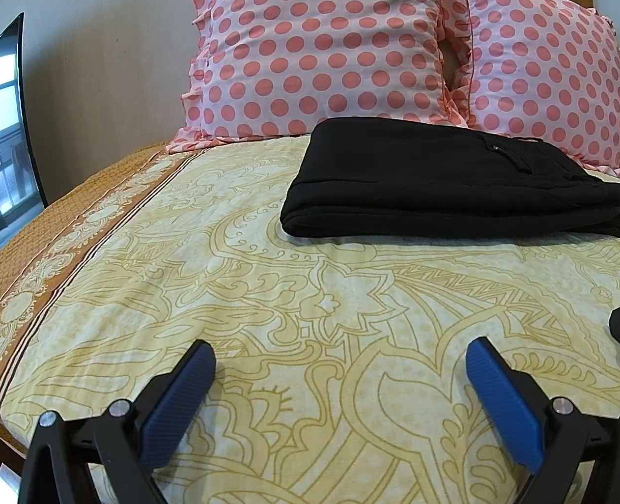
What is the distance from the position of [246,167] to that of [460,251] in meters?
0.258

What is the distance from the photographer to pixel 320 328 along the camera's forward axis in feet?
0.466

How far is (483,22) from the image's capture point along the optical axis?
36.1cm

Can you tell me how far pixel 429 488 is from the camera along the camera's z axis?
0.073 meters

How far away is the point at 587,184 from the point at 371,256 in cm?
23.8

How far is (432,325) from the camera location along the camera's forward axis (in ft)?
0.445

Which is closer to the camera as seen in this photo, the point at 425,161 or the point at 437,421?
the point at 437,421

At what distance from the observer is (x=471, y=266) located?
0.557 feet

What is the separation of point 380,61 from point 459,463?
498 mm

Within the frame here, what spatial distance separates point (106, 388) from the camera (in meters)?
0.113

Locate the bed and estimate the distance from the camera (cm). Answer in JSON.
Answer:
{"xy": [98, 294], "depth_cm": 17.4}

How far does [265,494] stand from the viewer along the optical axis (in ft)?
0.254

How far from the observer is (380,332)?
136mm

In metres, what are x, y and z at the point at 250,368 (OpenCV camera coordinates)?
(-0.027, 0.051, 0.125)

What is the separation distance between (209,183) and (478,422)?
0.320m

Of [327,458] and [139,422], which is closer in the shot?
[139,422]

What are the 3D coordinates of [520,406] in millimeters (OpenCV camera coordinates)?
(61, 46, 64)

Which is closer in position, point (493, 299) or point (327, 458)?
point (327, 458)
